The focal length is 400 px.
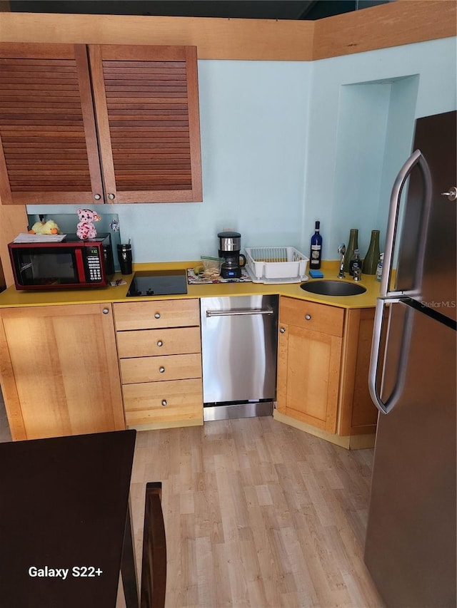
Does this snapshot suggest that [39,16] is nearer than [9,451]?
No

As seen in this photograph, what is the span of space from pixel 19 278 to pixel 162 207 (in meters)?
0.96

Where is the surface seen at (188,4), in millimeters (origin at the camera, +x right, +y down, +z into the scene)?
(-407, -3026, 4004)

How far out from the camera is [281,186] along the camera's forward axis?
2652 millimetres

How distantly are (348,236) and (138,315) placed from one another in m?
1.47

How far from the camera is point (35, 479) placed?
100 cm

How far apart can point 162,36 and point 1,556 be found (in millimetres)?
2511

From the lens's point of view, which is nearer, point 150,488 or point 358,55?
point 150,488

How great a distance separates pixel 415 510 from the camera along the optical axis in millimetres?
1199

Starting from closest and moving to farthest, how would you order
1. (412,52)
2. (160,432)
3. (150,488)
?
(150,488) → (412,52) → (160,432)

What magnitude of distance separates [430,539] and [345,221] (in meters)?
1.93

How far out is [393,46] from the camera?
210 cm

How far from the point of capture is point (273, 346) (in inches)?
93.8

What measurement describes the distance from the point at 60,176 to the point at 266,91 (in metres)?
1.35

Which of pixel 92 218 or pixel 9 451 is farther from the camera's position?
pixel 92 218

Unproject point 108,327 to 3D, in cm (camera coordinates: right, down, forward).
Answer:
(-66, 13, 217)

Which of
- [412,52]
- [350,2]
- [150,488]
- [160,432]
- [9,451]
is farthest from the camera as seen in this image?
[350,2]

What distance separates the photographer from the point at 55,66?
6.47ft

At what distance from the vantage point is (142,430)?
2455 millimetres

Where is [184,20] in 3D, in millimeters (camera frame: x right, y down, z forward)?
(-250, -1615, 2256)

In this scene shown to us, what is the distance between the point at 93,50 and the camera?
198 centimetres

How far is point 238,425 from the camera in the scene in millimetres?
2508

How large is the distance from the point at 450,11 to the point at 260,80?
40.4 inches
